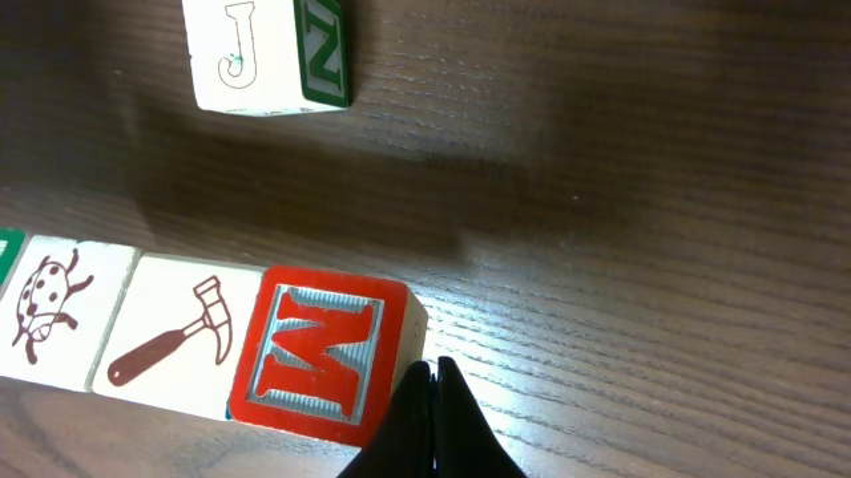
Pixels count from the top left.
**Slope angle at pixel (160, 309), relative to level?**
Approximately 30°.

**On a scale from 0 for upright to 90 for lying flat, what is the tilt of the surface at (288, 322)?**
Approximately 54°.

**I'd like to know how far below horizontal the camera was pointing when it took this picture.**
Approximately 72°.

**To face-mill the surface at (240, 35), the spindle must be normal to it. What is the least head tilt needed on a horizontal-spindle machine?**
Approximately 89°.

